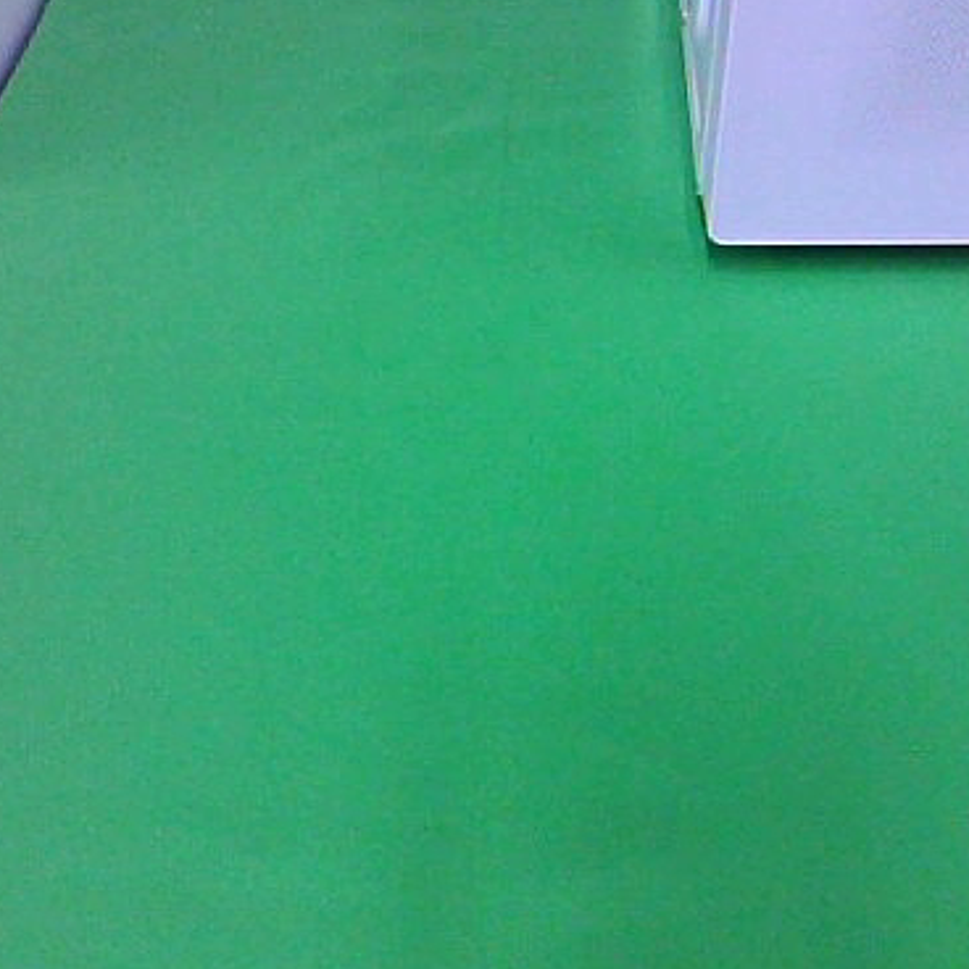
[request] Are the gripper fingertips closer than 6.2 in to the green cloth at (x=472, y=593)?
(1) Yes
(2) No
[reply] 2
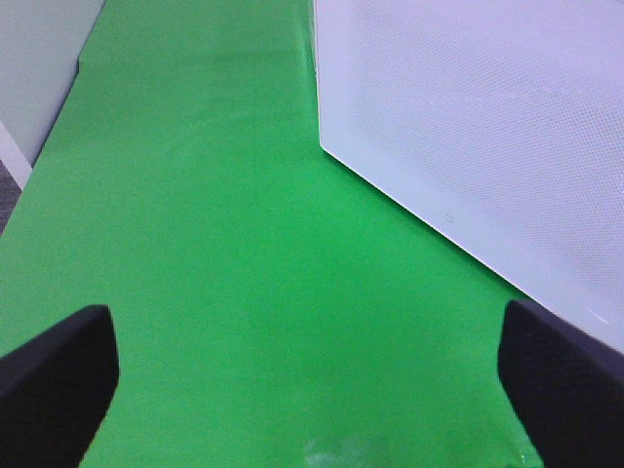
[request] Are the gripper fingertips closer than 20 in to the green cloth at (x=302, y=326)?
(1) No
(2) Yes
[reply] 2
